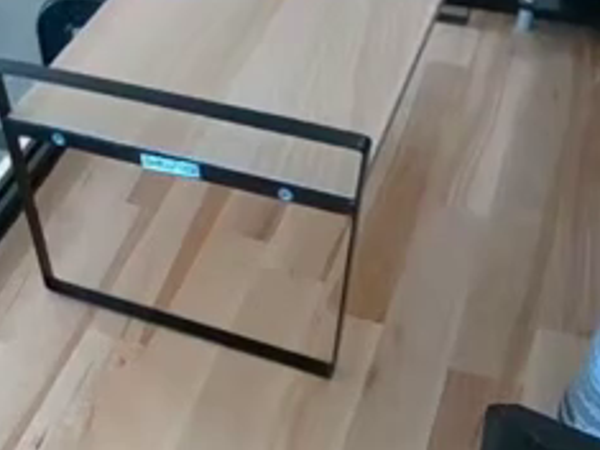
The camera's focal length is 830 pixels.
the surface at 591,44 to the surface at 254,24 straight line - 0.367 metres.
the surface at 409,26 to the surface at 580,182 straight line - 0.206 metres.
the surface at 190,313 to the surface at 57,305 straight line - 0.090 metres.
the surface at 57,305 depth - 0.533 metres.
camera-to-surface at 254,24 distance - 0.509 metres.
